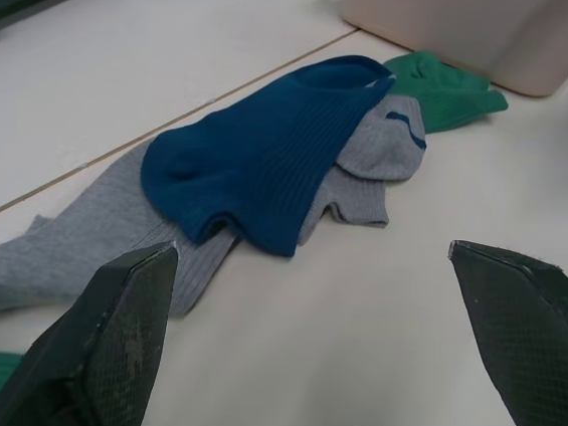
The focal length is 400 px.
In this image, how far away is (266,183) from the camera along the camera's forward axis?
0.216 metres

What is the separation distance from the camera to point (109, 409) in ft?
0.200

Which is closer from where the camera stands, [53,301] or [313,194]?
[53,301]

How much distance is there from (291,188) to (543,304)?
0.159 meters

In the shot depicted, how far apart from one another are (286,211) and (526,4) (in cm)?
24.2

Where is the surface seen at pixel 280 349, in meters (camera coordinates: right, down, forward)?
(-0.001, 0.058, 0.171)

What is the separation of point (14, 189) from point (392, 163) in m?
0.221

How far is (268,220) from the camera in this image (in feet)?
0.669

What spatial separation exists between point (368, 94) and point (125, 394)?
24.1 centimetres

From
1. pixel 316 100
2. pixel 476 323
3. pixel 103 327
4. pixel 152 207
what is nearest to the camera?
pixel 103 327

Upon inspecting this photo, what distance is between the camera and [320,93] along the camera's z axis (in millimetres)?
268

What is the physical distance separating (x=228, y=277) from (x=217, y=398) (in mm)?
56

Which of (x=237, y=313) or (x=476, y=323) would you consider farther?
(x=237, y=313)

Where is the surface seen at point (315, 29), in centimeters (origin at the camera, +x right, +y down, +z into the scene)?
(3.0, -18.1, 39.1)

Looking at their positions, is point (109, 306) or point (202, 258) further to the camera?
point (202, 258)

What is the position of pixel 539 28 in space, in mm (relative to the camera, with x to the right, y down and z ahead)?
(187, -135, 290)

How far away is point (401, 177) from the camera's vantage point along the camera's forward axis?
24.3 cm

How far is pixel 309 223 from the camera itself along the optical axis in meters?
0.209

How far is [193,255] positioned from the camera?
18.6 centimetres

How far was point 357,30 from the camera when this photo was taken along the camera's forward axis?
39.8cm

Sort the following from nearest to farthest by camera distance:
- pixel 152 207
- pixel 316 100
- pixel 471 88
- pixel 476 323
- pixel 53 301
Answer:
pixel 476 323
pixel 53 301
pixel 152 207
pixel 316 100
pixel 471 88

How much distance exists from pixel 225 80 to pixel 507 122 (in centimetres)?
21.9

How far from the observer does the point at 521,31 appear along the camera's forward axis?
29.8 centimetres
